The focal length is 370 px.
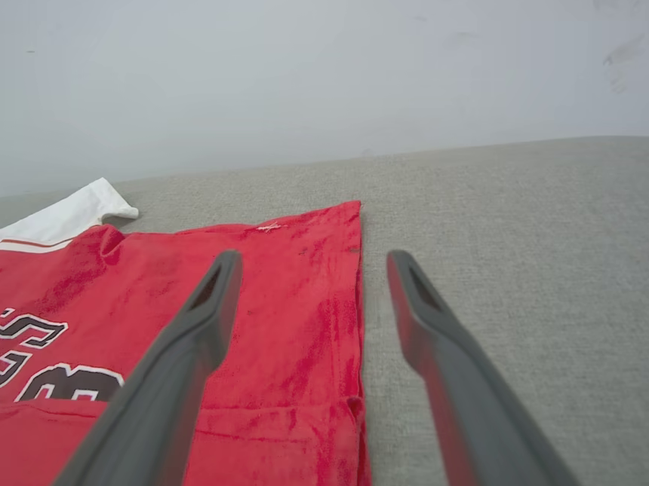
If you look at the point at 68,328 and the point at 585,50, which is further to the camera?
the point at 585,50

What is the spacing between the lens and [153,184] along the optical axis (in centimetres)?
45.8

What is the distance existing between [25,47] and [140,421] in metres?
0.76

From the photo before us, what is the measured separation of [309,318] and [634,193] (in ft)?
0.92

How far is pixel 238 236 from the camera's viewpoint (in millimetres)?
311

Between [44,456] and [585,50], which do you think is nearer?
[44,456]

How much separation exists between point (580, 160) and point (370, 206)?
0.20 meters

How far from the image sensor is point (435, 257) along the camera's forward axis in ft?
0.87

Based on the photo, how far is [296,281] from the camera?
0.858ft

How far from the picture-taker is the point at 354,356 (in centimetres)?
20.6

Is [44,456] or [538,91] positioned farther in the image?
[538,91]

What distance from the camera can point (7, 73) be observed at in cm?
58.7

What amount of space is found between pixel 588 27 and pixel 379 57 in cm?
27.0

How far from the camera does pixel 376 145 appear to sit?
0.61 meters

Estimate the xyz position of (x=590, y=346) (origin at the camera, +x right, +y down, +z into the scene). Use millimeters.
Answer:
(143, 56, 200)

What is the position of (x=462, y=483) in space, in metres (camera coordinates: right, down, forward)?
(0.023, 0.040, 0.061)

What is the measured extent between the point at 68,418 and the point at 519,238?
31.4cm

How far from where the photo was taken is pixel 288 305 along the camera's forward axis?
9.63 inches

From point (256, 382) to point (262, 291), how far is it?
0.07 m

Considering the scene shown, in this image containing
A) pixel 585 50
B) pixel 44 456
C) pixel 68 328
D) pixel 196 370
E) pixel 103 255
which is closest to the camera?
pixel 196 370

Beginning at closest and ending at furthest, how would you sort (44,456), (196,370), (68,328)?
(196,370) < (44,456) < (68,328)

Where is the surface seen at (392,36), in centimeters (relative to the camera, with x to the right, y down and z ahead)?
(9.3, -28.5, 50.4)

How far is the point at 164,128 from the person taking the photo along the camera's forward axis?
62.4cm
